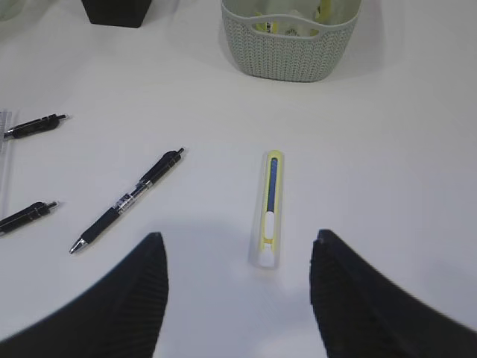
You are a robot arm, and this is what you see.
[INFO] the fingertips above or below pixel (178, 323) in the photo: Above.
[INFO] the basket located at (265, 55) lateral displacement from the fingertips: Right by 1.6 in.
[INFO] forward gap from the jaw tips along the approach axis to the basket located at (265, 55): 12.9 in.
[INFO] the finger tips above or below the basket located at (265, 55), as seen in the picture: Below.
